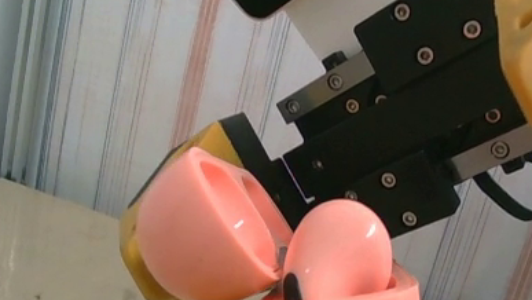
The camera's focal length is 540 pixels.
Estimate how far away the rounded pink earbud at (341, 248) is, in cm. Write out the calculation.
Physical span ≈ 1.4 cm
Edge pixels: (286, 254), (391, 244)
Span in the image = √((391 - 286)² + (254 - 244)²) = 105 px
Depth = focal length · physical span / span in the image = 540 · 1.4 / 105 = 7.2 cm
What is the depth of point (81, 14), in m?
0.79
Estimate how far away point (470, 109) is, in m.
0.17
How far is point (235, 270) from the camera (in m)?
0.07
